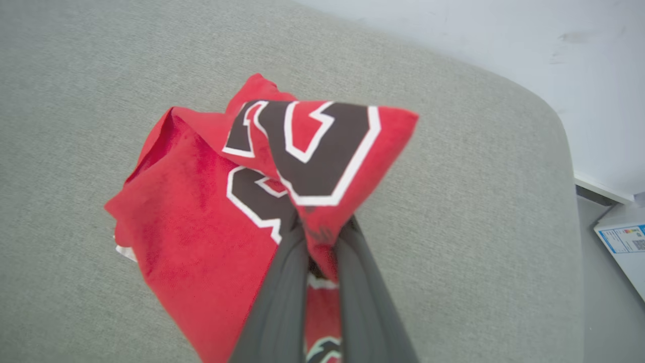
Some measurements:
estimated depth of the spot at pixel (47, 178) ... 20.4 cm
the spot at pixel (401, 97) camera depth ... 28.8 cm
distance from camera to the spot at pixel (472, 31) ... 42.9 cm
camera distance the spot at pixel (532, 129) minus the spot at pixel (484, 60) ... -15.3 cm
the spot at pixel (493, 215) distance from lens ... 24.9 cm
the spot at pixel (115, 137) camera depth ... 22.2 cm
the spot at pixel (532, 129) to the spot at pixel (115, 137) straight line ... 47.3 cm
